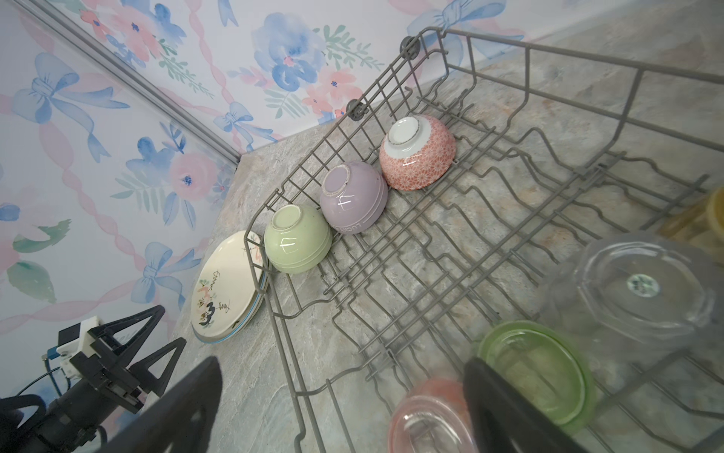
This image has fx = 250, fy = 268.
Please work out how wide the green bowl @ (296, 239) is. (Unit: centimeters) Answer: It's about 10.2cm across.
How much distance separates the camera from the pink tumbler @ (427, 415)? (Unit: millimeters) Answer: Its depth is about 190mm.
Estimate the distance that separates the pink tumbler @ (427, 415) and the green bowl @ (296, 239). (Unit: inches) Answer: They're about 10.1in apart.
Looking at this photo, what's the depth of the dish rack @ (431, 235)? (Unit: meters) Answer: About 0.346m from the camera.
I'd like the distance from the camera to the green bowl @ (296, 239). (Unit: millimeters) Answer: Looks like 377mm.
